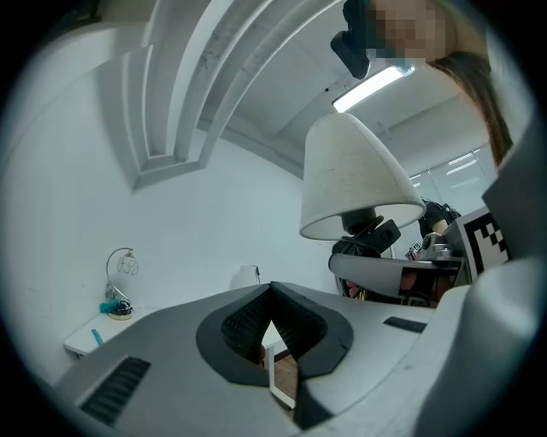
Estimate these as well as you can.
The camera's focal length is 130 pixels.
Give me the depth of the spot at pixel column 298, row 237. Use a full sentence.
The estimated depth of the spot at pixel column 298, row 237 from the camera is 174.1 cm.
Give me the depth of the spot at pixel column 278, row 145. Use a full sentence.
The estimated depth of the spot at pixel column 278, row 145 from the camera is 235.5 cm.
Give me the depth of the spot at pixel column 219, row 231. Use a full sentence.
The estimated depth of the spot at pixel column 219, row 231 from the camera is 111.1 cm.
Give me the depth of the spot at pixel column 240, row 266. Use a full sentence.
The estimated depth of the spot at pixel column 240, row 266 from the camera is 113.7 cm.
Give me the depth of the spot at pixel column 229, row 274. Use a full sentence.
The estimated depth of the spot at pixel column 229, row 274 from the camera is 105.6 cm.
